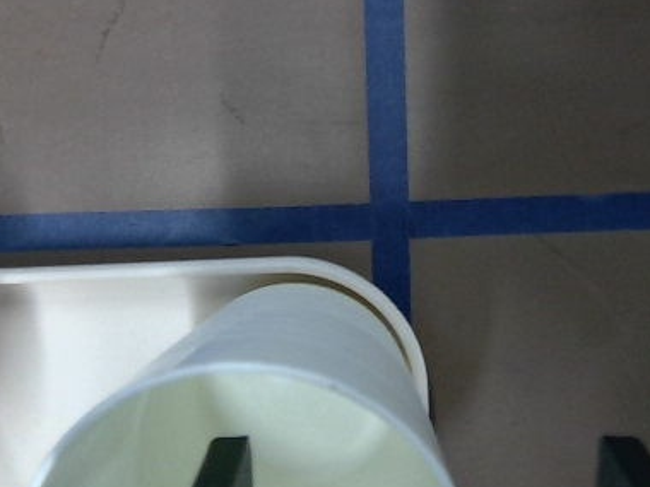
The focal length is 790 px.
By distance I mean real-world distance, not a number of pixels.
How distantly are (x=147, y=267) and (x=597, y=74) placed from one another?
12.4 cm

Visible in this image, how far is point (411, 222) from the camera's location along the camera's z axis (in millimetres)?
205

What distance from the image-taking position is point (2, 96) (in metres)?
0.205

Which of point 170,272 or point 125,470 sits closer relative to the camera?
point 125,470

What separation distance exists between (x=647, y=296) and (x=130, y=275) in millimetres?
134

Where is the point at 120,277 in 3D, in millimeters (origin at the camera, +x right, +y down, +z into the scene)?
(-53, 9, 211)

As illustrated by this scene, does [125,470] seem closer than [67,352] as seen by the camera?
Yes

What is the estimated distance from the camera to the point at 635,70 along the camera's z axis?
0.626ft

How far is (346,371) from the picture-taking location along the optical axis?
0.139m

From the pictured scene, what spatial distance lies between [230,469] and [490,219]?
96mm

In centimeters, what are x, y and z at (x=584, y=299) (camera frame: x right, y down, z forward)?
(6.8, 1.5, 20.6)

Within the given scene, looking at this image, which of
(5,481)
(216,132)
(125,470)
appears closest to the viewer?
(125,470)

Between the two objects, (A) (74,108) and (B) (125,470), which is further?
(A) (74,108)

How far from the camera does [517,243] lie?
0.668 feet

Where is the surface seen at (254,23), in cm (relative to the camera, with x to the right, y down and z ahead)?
(-1.8, -5.5, 19.5)

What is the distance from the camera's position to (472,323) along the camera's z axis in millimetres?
210

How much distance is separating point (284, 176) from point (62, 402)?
8.7 cm

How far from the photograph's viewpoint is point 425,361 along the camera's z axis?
203 millimetres

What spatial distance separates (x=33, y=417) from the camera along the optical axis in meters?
0.223

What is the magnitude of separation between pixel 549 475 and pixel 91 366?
127 millimetres

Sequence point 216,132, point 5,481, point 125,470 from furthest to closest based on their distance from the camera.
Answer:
1. point 5,481
2. point 216,132
3. point 125,470

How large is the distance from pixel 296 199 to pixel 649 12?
99mm

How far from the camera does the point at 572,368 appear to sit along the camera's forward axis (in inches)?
8.29
